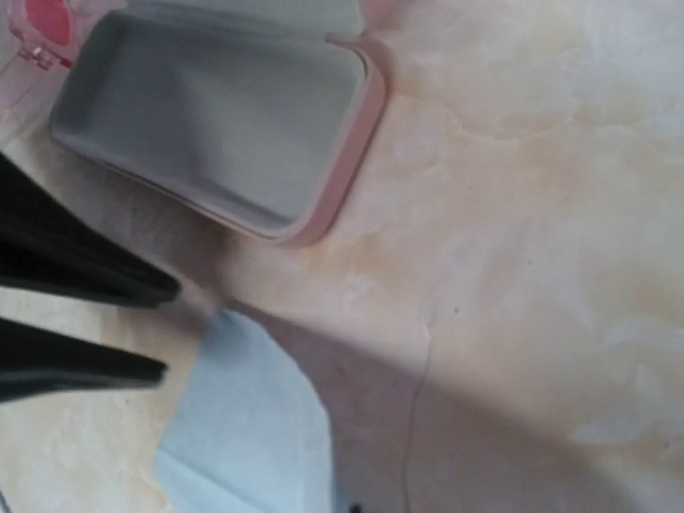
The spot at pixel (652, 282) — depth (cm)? 12.8 cm.
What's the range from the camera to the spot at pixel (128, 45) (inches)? 9.5 in.
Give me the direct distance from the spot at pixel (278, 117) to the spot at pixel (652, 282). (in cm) 13.1 cm.
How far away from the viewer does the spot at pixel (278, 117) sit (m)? 0.190 m.
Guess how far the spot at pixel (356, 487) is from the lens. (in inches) 6.0 in.
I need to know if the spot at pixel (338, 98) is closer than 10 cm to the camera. No.
